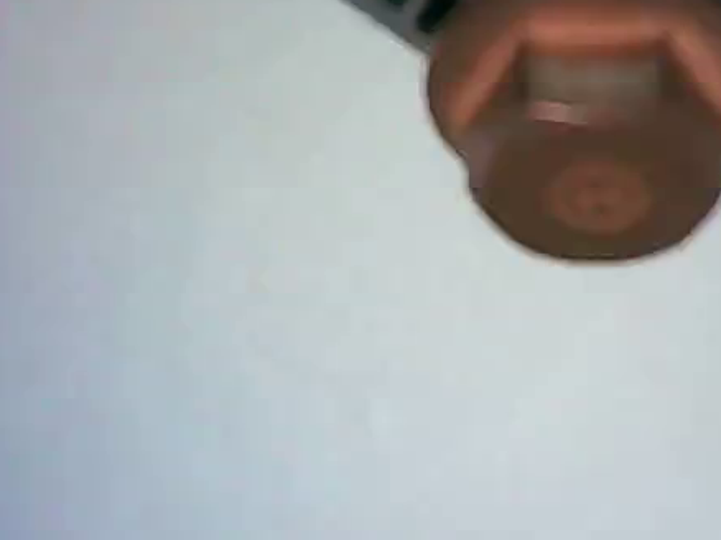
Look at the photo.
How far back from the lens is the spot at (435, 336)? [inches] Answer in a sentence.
The camera is separated from the spot at (435, 336) by 10.8 in.
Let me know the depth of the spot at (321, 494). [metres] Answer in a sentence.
From the lens, the spot at (321, 494) is about 0.300 m away.
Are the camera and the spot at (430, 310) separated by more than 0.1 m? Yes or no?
Yes
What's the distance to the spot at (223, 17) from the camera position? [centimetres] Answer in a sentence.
Measured from the camera, the spot at (223, 17) is 27.4 cm away.
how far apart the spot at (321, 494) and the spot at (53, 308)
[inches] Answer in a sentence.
The actual distance between the spot at (321, 494) and the spot at (53, 308) is close to 5.3 in.
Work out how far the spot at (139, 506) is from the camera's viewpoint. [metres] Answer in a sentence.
The estimated depth of the spot at (139, 506) from the camera is 0.325 m.
